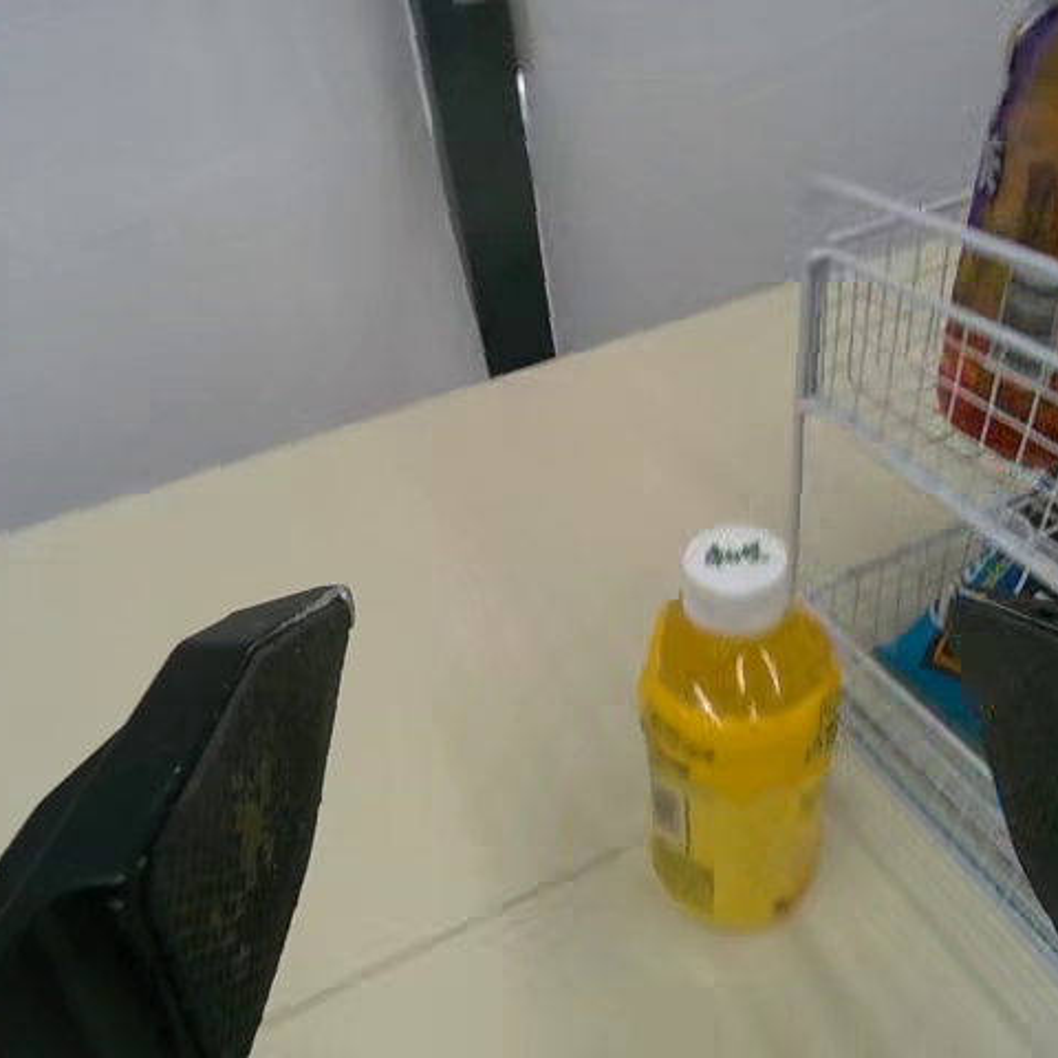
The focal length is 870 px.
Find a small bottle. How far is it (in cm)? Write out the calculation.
Pixel: (737, 750)
Opposite edges: (642, 728), (836, 728)
Size in pixels = 836 - 642 = 194 px
Physical size ≈ 5.7 cm
Distance = focal length * physical size / size in pixels = 870 * 5.7 / 194 = 25.6 cm
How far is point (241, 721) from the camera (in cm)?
7.0
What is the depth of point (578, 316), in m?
0.828
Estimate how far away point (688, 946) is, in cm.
31.4
